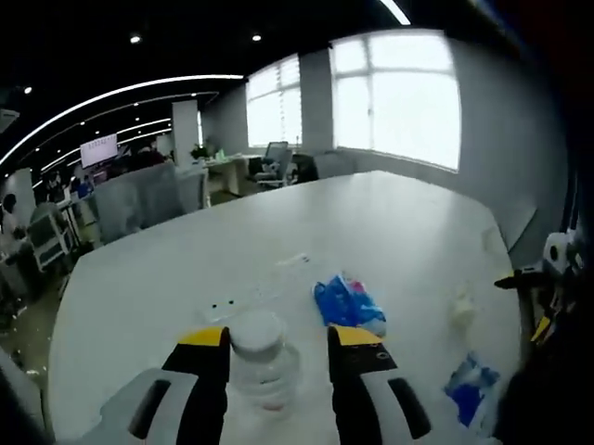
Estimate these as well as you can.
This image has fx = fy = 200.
1. Seen from the camera, which is farther off, pixel column 209, row 345 or pixel column 377, row 162?
Pixel column 377, row 162 sits farther back.
2. I need to know which is nearer the camera, pixel column 188, row 278 or pixel column 184, row 258.
I'd say pixel column 188, row 278.
3. need distance pixel column 290, row 324 to pixel column 184, row 258
(in millimetres)
Somewhere around 353mm.
4. Determine whether pixel column 337, row 321 or pixel column 323, row 116 is closer to the camera.
Pixel column 337, row 321 is closer.
